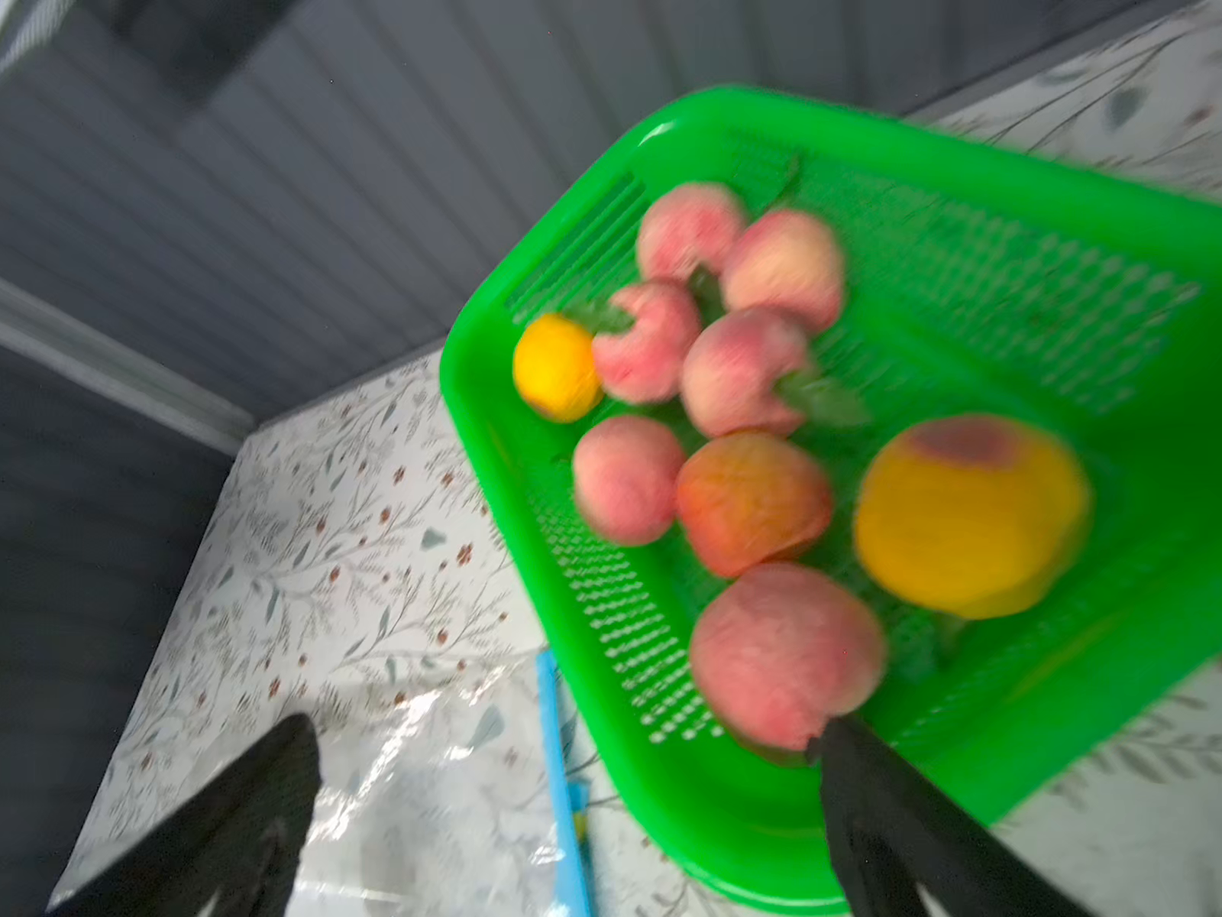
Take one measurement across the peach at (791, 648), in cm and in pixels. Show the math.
Physical size ≈ 7.1 cm
Endpoints: (720, 720), (848, 592)
Size in pixels = √((848 - 720)² + (720 - 592)²) = 181 px
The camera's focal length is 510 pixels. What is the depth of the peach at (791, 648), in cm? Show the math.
Depth = focal length × physical size / size in pixels = 510 × 7.1 / 181 = 20.0 cm
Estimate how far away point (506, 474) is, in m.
0.293
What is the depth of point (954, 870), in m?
0.063
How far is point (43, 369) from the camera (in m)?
0.643
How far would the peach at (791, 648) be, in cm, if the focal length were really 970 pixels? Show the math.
Depth = focal length × physical size / size in pixels = 970 × 7.1 / 181 = 38.0 cm
